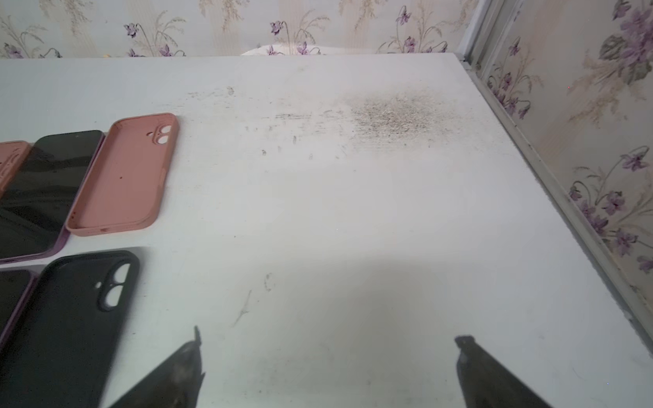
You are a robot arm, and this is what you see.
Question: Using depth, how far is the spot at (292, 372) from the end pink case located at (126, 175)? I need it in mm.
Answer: 253 mm

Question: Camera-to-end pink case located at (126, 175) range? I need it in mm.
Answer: 277 mm

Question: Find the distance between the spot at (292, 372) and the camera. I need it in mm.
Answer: 179 mm

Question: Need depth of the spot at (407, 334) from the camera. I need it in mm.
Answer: 195 mm

